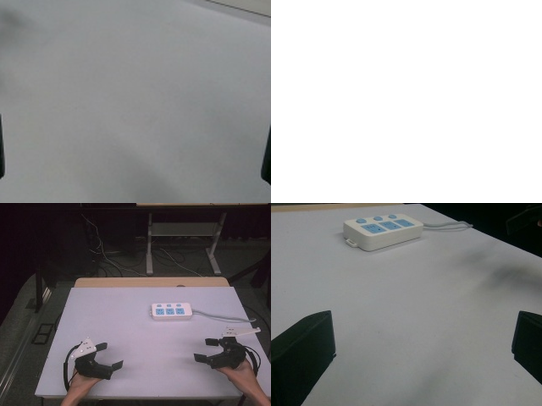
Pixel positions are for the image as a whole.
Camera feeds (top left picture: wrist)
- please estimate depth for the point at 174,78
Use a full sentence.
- The camera's distance to the point at 174,78 comes out to 9.3 inches.
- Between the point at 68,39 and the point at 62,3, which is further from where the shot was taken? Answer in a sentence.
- Comparing how far the point at 62,3 and the point at 68,39 are from the camera, the farther is the point at 62,3.
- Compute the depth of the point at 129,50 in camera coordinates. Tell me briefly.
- The point at 129,50 sits 10.6 inches from the camera.
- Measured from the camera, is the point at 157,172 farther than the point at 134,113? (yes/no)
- No
